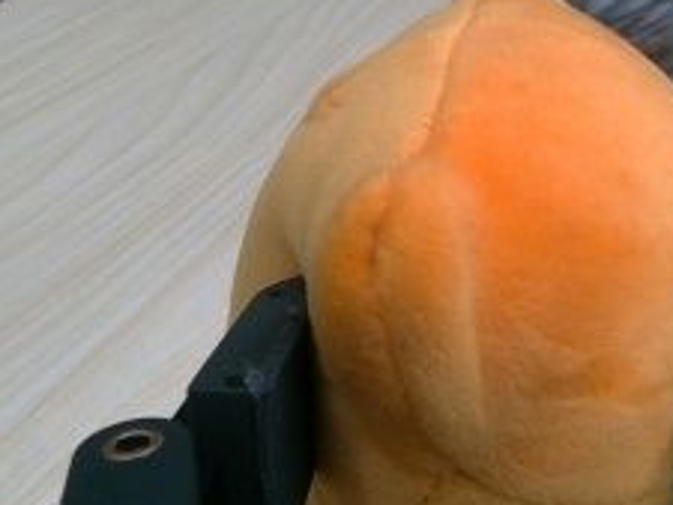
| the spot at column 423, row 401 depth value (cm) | 7.4 |
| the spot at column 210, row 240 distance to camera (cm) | 25.3 |
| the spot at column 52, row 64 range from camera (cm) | 33.9 |
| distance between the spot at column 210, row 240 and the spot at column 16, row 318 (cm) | 6.7 |
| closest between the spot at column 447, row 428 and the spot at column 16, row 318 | spot at column 447, row 428 |
